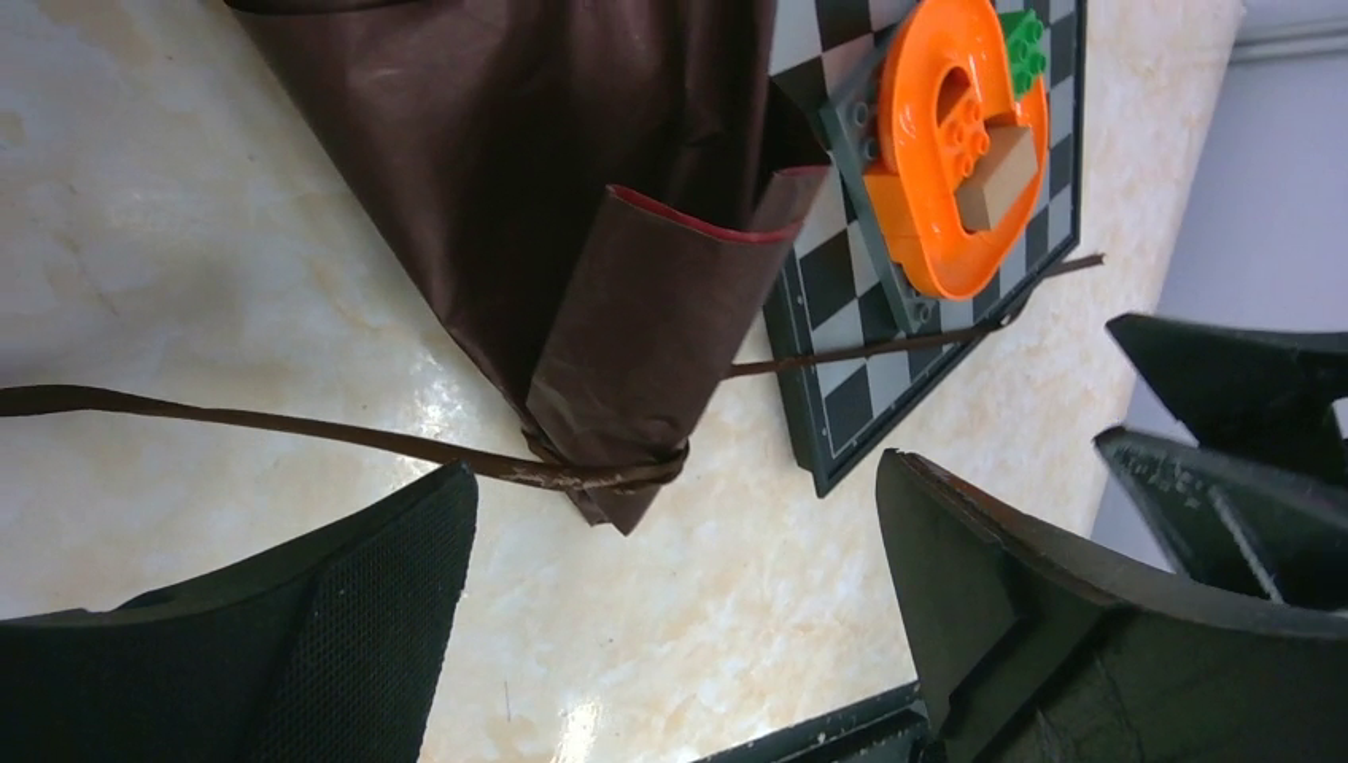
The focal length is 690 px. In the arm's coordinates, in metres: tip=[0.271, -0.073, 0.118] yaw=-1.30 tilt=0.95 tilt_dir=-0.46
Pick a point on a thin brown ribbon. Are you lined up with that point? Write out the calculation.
Thin brown ribbon: pixel (40, 398)
Going straight down, the gripper lands at: (513, 406)
Gap right in the picture ≈ -0.103 m
Gap up in the picture ≈ 0.014 m
Picture right, in the arm's axes = (cos(yaw), sin(yaw)) = (cos(-1.30), sin(-1.30)) = (0.267, -0.964)
Picture up, in the arm's axes = (-sin(yaw), cos(yaw)) = (0.964, 0.267)
Move = gap right * picture right + gap up * picture up = -0.103 * (0.267, -0.964) + 0.014 * (0.964, 0.267) = (-0.014, 0.103) m
Goal = tip + move = (0.271, -0.073) + (-0.014, 0.103) = (0.257, 0.030) m
Distance to move = sqrt((-0.014)^2 + 0.103^2) = 0.104 m
Lined up (within 0.02 m)? 0.104 >= 0.02, so no
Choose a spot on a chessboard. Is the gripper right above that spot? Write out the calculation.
Chessboard: pixel (849, 398)
Going straight down, the gripper lands at: (513, 406)
Gap right in the picture ≈ 0.186 m
Gap up in the picture ≈ -0.030 m
Picture right, in the arm's axes = (cos(yaw), sin(yaw)) = (cos(-1.30), sin(-1.30)) = (0.267, -0.964)
Picture up, in the arm's axes = (-sin(yaw), cos(yaw)) = (0.964, 0.267)
Move = gap right * picture right + gap up * picture up = 0.186 * (0.267, -0.964) + (-0.030) * (0.964, 0.267) = (0.021, -0.187) m
Goal = tip + move = (0.271, -0.073) + (0.021, -0.187) = (0.292, -0.260) m
Distance to move = sqrt(0.021^2 + (-0.187)^2) = 0.188 m
Lined up (within 0.02 m)? 0.188 >= 0.02, so no
